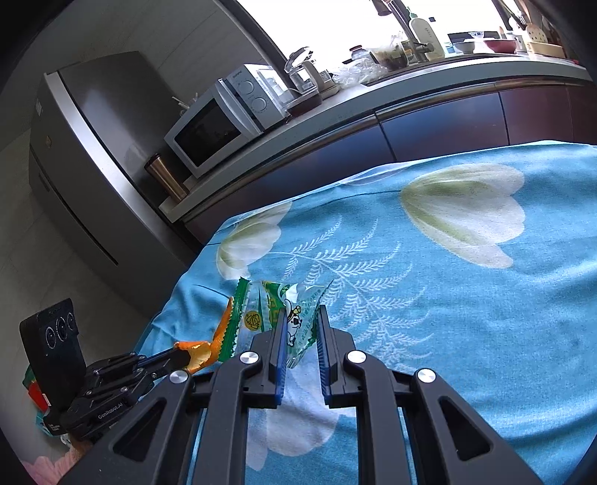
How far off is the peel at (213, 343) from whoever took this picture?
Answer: Approximately 18.2 centimeters
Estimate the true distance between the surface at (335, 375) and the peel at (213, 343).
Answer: Approximately 14.4 centimeters
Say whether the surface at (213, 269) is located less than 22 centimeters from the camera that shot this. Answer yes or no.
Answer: No
